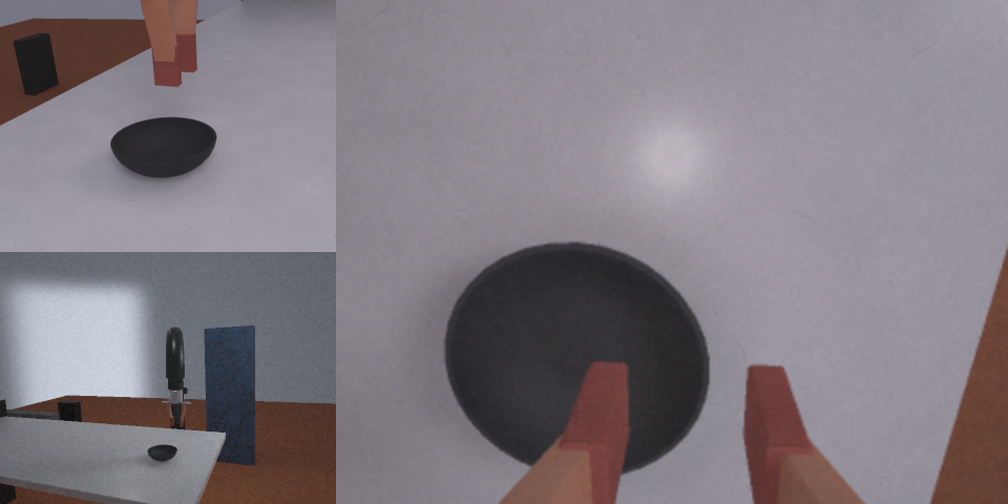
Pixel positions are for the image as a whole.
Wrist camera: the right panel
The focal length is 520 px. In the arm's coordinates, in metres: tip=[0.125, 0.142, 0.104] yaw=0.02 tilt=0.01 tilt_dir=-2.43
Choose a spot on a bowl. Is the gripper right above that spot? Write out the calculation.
Bowl: pixel (554, 336)
Going straight down, the gripper lands at: (692, 261)
Offset right in the image: about -0.072 m
Offset up in the image: about -0.043 m
Image right, in the arm's axes = (cos(yaw), sin(yaw)) = (cos(0.02), sin(0.02)) = (1.000, 0.020)
Image up, in the arm's axes = (-sin(yaw), cos(yaw)) = (-0.020, 1.000)
Move = offset right * image right + offset up * image up = -0.072 * (1.000, 0.020) + (-0.043) * (-0.020, 1.000) = (-0.071, -0.044) m
New position = tip + move = (0.125, 0.142) + (-0.071, -0.044) = (0.054, 0.098) m
Distance to move = sqrt((-0.071)^2 + (-0.044)^2) = 0.084 m
Lined up (within 0.02 m)? 0.084 >= 0.02, so no
